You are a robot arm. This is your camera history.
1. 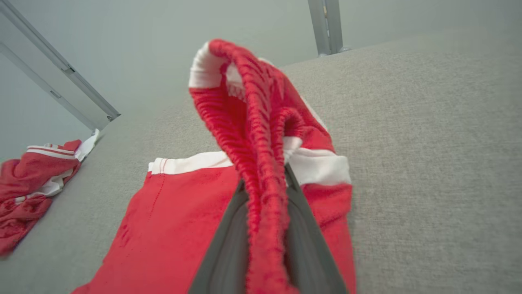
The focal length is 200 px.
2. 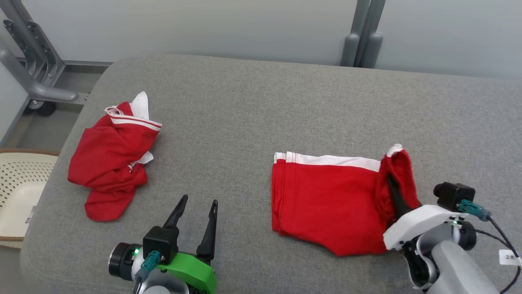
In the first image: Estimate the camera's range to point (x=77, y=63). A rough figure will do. 80 centimeters.
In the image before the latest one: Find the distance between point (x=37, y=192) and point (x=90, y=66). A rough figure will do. 71 centimeters.
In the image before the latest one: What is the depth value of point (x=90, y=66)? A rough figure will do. 80 centimeters.
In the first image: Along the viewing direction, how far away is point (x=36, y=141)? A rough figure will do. 71 centimeters.
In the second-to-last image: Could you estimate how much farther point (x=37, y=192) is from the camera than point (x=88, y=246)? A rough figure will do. 10 centimeters.
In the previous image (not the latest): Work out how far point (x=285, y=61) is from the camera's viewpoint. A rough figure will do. 65 centimeters.
